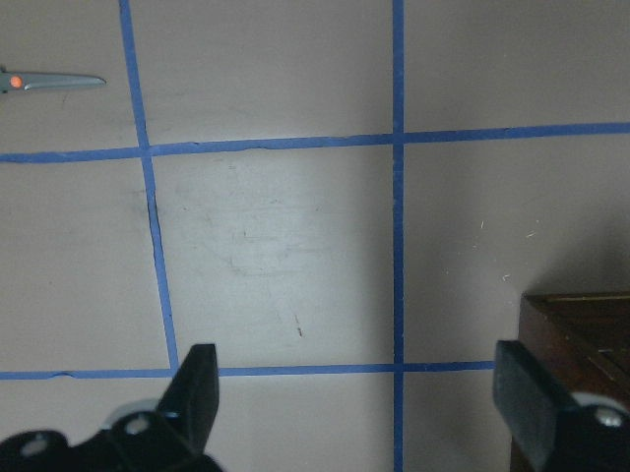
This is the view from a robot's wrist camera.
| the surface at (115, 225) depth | 45.5 centimeters. |
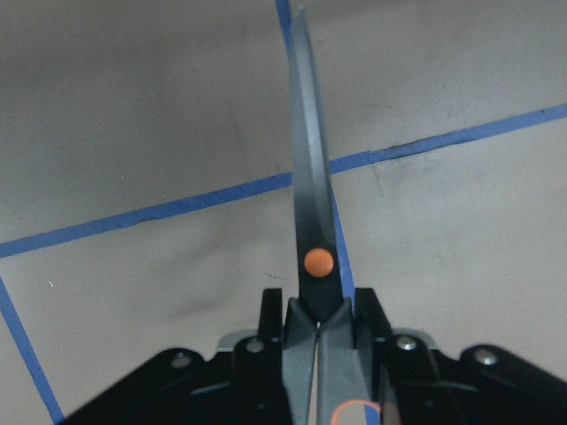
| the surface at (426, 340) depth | 11.1 centimeters. |
